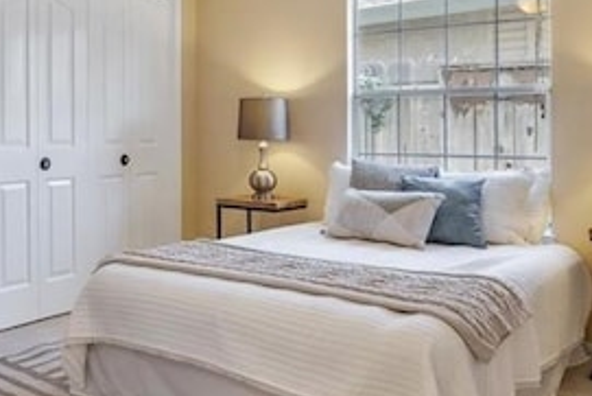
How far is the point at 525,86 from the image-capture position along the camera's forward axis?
3944mm

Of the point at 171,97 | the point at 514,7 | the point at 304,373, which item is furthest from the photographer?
the point at 171,97

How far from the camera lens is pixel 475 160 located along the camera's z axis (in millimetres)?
4136

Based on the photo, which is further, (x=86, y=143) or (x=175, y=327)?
(x=86, y=143)

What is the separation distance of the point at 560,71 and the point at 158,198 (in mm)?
2719

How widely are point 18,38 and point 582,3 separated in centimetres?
310

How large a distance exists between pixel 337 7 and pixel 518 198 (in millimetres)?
1694

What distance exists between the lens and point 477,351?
7.33 feet

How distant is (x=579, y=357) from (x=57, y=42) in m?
3.35

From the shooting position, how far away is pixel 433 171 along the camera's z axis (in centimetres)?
385

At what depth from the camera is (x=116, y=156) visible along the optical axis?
4.48 meters

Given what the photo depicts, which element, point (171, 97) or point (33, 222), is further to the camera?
point (171, 97)

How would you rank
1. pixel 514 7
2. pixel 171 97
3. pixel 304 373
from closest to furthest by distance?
pixel 304 373 < pixel 514 7 < pixel 171 97

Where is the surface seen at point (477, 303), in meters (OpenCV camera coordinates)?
(0.59, 0.34, 2.42)

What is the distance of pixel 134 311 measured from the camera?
2.70 metres

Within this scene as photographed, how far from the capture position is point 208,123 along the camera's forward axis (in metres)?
5.07

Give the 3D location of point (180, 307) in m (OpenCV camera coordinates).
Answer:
(-0.45, 0.41, 2.59)

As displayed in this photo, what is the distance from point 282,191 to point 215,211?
619 mm

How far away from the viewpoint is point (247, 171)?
493 centimetres

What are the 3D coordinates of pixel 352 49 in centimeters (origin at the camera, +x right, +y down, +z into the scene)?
(36, -99, 446)

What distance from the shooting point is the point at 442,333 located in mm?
2164

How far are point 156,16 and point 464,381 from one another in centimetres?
348

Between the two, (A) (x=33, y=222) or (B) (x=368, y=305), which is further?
(A) (x=33, y=222)
